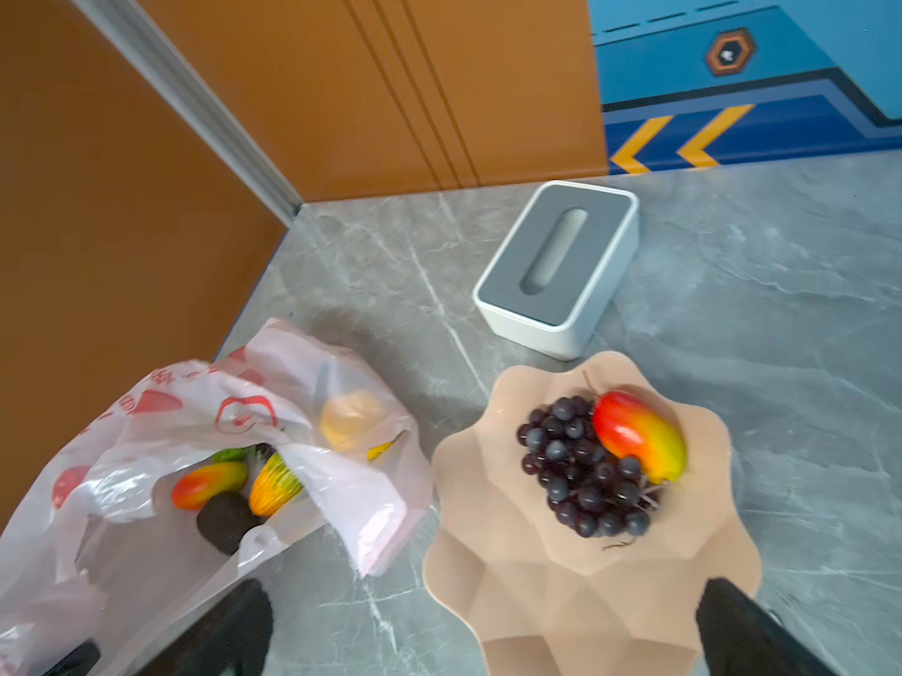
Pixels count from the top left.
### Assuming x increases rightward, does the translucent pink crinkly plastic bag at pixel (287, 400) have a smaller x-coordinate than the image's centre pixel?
yes

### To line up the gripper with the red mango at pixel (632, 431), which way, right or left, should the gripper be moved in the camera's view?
right

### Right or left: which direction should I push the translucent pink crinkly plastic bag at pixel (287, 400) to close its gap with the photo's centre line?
right

